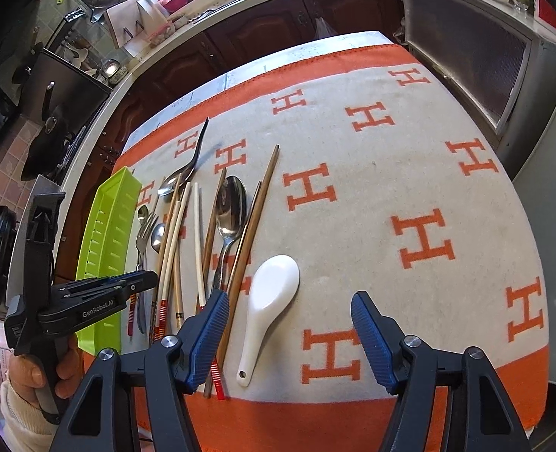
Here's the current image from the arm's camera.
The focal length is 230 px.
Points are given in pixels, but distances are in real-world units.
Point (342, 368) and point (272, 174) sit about 19.7 cm from each other.
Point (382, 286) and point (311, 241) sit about 7.1 cm from each other.
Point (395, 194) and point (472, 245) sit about 8.3 cm from each other.
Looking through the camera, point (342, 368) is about 14.6 cm away.
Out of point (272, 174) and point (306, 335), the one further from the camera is point (272, 174).
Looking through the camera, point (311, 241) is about 19.8 cm away.
